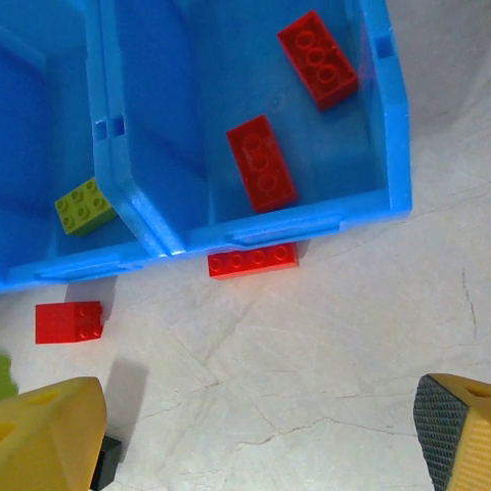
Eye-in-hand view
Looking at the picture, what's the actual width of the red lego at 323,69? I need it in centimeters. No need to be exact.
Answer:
3
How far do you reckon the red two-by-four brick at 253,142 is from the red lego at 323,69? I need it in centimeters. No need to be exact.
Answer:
7
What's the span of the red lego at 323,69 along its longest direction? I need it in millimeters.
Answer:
68
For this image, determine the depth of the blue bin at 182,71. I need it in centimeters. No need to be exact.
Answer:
31
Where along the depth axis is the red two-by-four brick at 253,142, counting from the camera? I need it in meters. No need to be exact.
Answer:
0.29
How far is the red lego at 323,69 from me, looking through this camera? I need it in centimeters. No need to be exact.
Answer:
28
